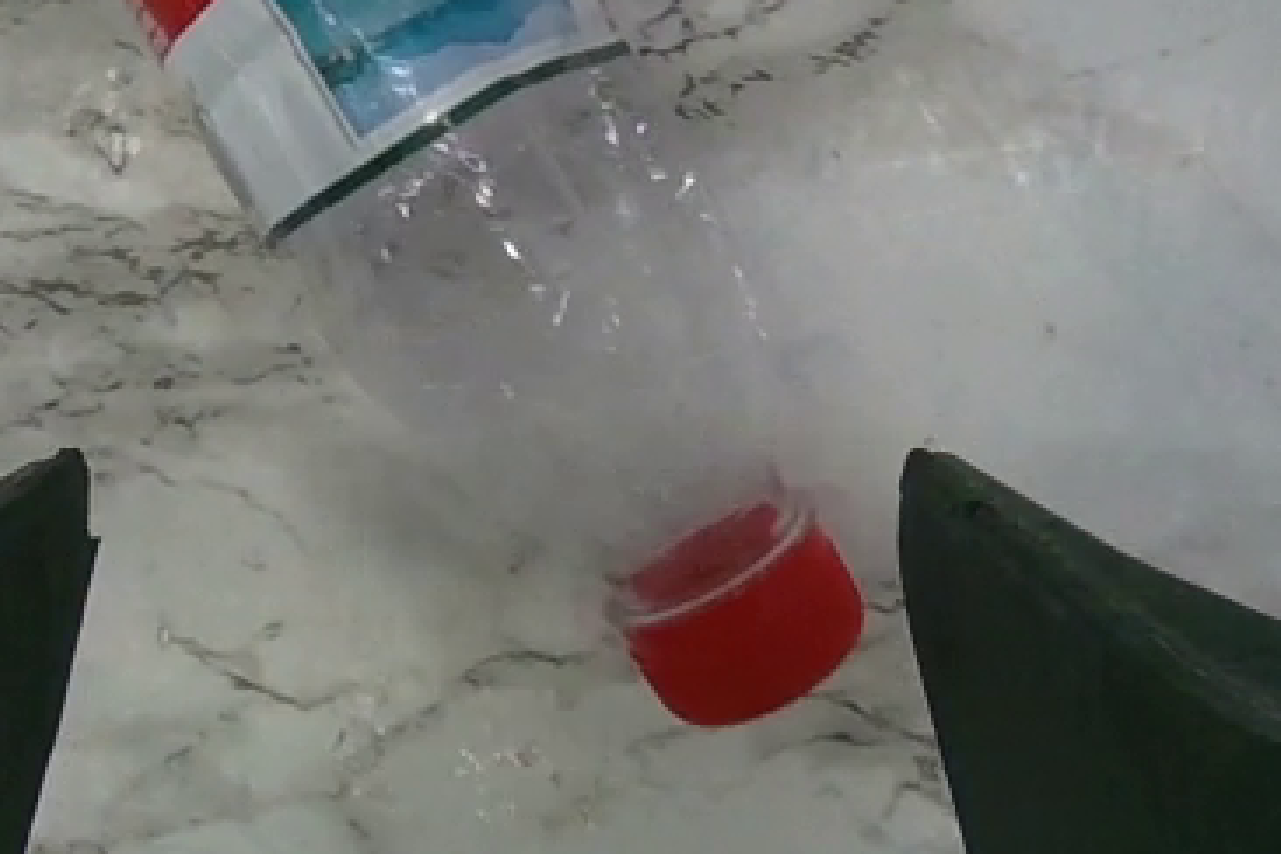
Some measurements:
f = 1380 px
Operator: What's the minimum gripper opening that fits around the red cap? Give it in millimetres. Leave out the unit.
Robot: 31
